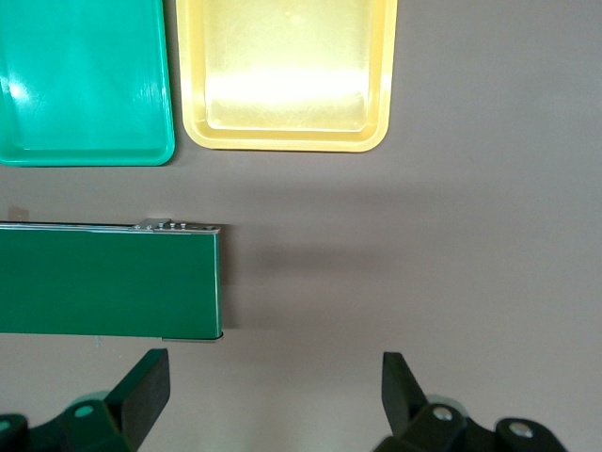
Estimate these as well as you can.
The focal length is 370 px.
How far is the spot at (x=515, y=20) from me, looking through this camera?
Approximately 458 mm
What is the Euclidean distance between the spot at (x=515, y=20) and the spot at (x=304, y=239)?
Approximately 396 mm
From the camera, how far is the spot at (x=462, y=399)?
Approximately 597 mm
